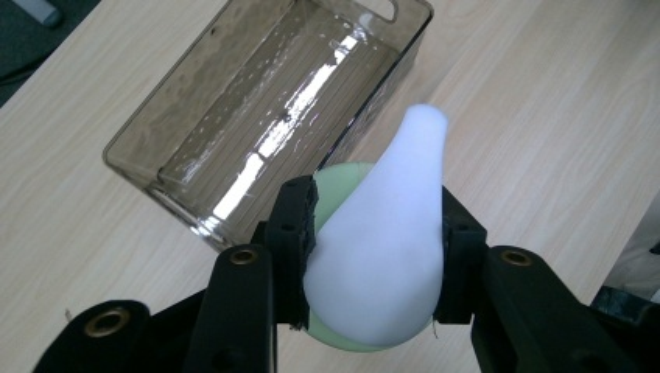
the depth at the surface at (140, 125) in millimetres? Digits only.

288

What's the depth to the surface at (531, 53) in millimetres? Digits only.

346

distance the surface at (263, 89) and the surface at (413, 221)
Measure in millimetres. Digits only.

306

